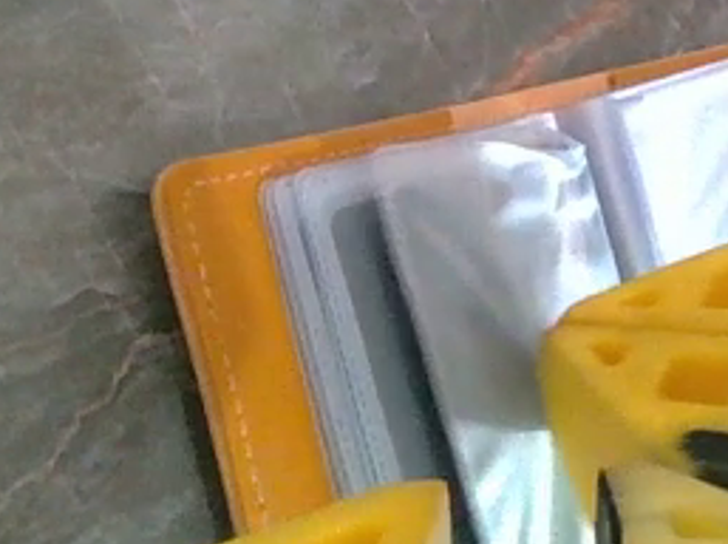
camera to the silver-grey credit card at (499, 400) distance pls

Approximately 6.7 inches.

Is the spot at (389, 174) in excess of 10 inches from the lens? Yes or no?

No.

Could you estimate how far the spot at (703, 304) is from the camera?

Its depth is about 6.2 inches.

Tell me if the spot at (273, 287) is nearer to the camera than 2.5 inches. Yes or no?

No.

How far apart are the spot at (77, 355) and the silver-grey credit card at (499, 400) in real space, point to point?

Straight line: 2.4 inches.

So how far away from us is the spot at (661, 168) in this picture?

The spot at (661, 168) sits about 8.0 inches away.

